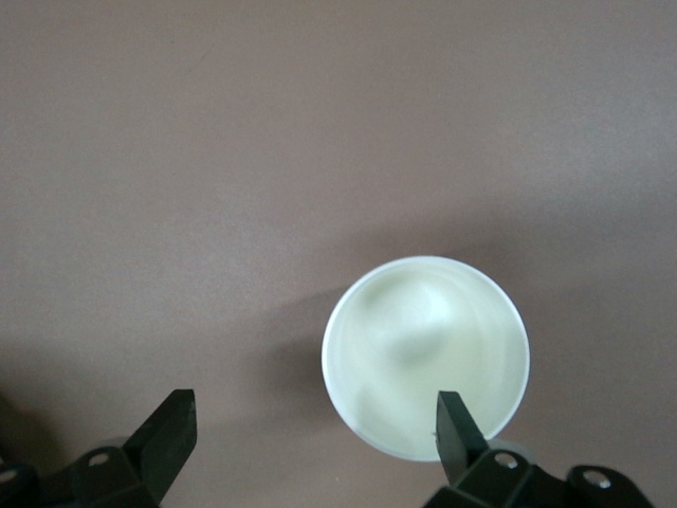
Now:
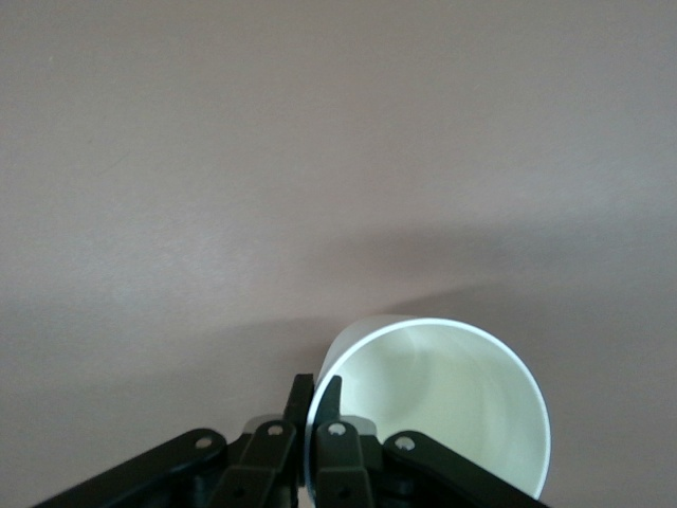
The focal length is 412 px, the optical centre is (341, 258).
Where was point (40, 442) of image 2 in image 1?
[168, 352]
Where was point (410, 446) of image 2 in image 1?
on the gripper
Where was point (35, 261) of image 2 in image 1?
[136, 171]
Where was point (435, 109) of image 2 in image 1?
out of view
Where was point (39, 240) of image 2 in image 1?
[138, 149]
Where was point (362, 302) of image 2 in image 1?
[477, 160]
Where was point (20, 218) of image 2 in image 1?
[117, 129]
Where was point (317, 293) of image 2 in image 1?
[428, 158]
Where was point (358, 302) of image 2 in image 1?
[472, 161]
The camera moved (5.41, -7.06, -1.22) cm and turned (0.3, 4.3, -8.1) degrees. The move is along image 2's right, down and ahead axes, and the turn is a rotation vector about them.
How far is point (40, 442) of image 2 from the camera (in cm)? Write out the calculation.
Same point in image 1: (168, 352)
Lens distortion: small
With the camera's turn undone = (168, 352) rotated by (-0.3, -4.3, 8.1) degrees = (118, 329)
Shift in y = 329 - 442 = -113 px
Pixels from centre = 329 - 258 = 71 px
Depth = (focal length × move down - pixels from centre × move ahead) / shift = (412 × (-7.06) - 71 × (-1.22)) / (-113) = (-2908.72 - (-86.62)) / (-113) = -2822.1 / (-113) = 25.0 cm
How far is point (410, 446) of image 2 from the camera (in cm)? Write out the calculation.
Same point in image 1: it moves with the camera, so can't triangulate
Estimated depth ≈ 10.8 cm
